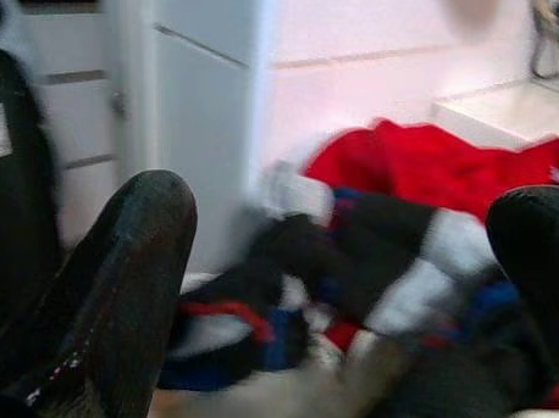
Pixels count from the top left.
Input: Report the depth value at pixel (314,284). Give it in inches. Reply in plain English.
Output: From the lens, pixel (314,284) is about 9.0 inches away.
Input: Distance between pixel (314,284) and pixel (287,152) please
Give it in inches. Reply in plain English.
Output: The segment joining pixel (314,284) and pixel (287,152) has a length of 5.8 inches.
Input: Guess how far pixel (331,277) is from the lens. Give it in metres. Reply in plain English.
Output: Pixel (331,277) appears at a camera distance of 0.229 metres.
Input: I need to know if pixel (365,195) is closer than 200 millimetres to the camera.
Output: no
